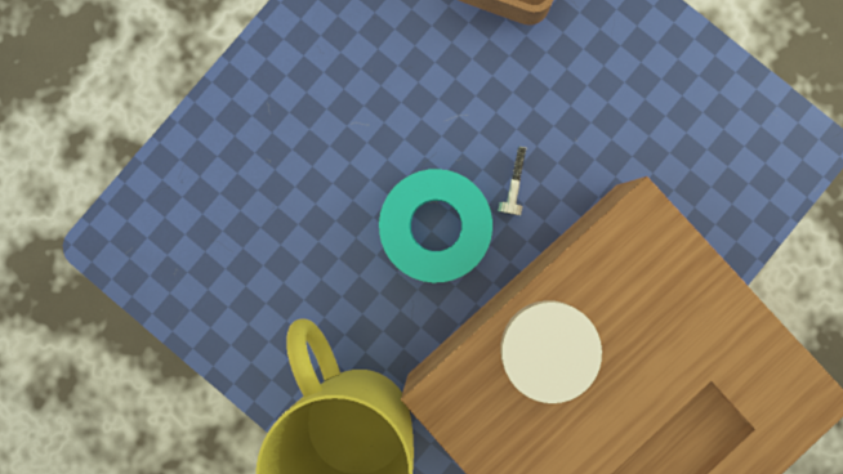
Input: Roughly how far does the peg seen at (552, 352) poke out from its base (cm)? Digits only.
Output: 1
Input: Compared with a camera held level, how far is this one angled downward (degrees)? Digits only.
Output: 88
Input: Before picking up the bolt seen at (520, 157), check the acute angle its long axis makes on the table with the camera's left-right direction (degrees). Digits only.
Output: 79
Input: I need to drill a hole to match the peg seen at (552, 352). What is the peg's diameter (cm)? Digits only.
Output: 5
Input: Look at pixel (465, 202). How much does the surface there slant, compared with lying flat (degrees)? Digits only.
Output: 0
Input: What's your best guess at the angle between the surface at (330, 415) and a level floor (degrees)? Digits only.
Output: 0
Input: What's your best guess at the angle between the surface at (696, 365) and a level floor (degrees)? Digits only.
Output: 0
